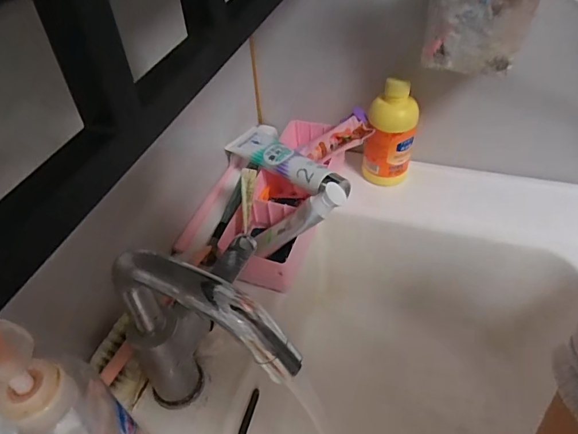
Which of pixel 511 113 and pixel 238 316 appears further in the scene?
pixel 511 113

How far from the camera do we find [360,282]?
584 millimetres

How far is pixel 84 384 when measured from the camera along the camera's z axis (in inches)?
10.96

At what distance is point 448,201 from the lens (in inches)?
23.06

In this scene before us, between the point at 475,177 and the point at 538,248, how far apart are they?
0.136 meters

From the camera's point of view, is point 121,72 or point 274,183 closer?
point 121,72

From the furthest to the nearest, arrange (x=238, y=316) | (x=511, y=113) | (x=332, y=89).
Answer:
(x=332, y=89)
(x=511, y=113)
(x=238, y=316)

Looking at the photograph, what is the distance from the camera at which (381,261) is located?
57.3 centimetres

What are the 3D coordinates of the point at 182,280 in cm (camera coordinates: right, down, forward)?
(-6.4, 3.8, 26.2)

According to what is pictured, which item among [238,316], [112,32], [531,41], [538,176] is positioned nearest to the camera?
[112,32]

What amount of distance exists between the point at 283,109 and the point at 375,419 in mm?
562

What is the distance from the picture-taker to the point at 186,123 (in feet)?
1.920

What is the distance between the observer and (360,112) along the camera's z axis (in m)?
0.550

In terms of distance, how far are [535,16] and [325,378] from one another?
0.443 m

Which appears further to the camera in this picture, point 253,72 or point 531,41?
point 253,72

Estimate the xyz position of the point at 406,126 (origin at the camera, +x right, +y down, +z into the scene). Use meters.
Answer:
(0.146, -0.112, 0.538)

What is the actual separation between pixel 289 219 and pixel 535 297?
0.312 meters

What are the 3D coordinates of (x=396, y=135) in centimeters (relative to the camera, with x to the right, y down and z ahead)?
(13.4, -10.1, 54.0)

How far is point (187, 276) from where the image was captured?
263 mm

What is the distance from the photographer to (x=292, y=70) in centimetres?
74.6

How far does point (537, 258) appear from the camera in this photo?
1.691ft

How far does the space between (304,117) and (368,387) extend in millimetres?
503

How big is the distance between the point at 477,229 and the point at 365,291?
0.533 feet
